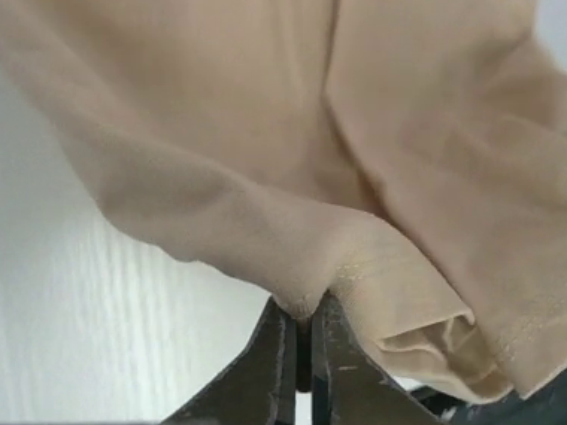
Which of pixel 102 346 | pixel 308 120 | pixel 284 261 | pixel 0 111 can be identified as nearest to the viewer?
pixel 284 261

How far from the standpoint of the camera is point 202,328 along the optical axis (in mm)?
242

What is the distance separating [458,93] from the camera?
0.887 ft

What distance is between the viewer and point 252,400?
85mm

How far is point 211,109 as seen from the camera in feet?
0.75

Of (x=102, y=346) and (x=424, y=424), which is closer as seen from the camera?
(x=424, y=424)

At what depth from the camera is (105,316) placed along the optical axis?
22.3 centimetres

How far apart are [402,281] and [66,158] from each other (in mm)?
113

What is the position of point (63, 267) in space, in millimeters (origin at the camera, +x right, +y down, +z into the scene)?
(-71, 18, 213)

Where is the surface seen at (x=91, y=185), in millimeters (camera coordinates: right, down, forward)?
(-60, -8, 207)

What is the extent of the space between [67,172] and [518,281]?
14.7 centimetres

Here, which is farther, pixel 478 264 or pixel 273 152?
pixel 273 152

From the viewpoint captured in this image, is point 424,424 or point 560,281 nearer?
point 424,424

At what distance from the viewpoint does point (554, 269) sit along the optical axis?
0.20 metres

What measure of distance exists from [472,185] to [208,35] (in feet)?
0.36

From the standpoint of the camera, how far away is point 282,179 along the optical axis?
0.24m

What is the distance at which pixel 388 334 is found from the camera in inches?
6.47

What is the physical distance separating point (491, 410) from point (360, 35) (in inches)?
8.11

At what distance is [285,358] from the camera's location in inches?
3.99

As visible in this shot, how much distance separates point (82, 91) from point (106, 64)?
0.02 metres

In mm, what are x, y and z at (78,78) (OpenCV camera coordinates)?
(-61, -40, 197)

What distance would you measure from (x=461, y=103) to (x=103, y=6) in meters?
0.14

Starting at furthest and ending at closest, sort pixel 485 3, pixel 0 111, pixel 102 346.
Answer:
pixel 485 3
pixel 102 346
pixel 0 111
